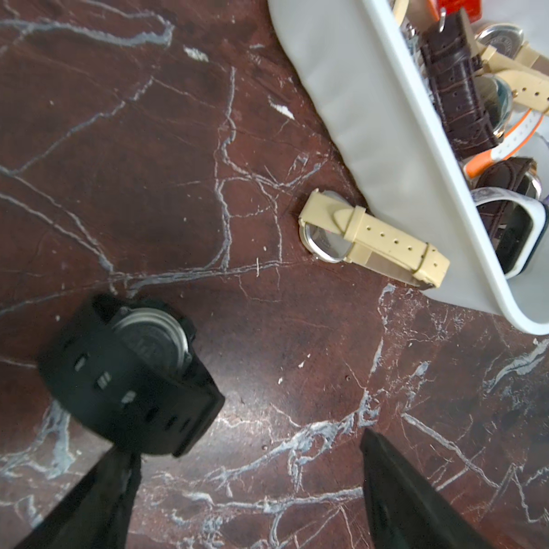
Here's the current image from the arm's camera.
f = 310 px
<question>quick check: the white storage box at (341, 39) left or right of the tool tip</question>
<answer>I'd say right.</answer>
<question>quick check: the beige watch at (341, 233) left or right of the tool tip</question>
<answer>I'd say right.</answer>
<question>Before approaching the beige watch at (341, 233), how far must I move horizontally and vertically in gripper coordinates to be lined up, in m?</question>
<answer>Move the gripper 0.046 m right and 0.035 m up.</answer>
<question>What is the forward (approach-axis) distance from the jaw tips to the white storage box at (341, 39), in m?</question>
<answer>The white storage box at (341, 39): 0.089 m.</answer>
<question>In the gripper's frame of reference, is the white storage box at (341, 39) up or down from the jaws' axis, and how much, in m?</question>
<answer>It's 0.111 m up.</answer>
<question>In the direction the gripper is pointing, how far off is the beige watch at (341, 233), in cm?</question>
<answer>8.4 cm ahead.</answer>
